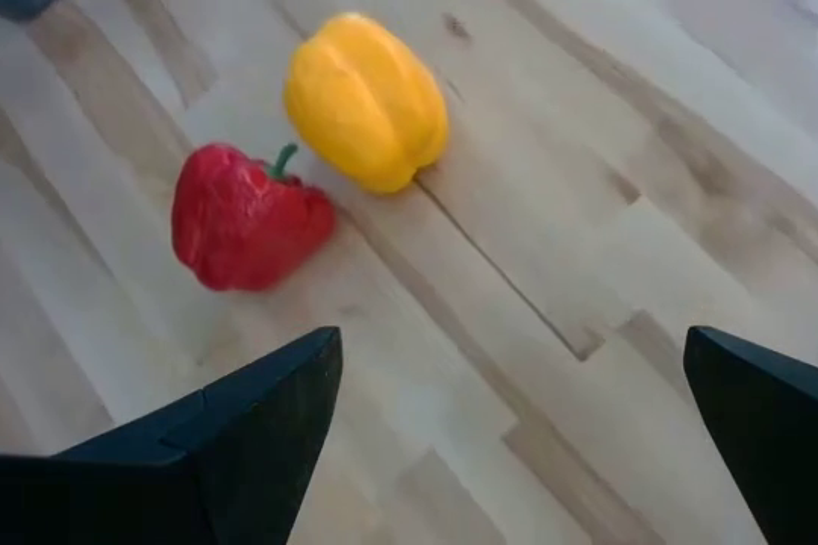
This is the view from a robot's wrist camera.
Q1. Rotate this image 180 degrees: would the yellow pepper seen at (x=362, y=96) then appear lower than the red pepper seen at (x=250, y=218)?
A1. Yes

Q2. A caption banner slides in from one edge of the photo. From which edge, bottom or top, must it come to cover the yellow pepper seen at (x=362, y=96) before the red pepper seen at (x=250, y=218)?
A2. Top

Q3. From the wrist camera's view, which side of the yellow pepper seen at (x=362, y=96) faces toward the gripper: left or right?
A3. Right

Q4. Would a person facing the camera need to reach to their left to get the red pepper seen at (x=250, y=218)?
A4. No

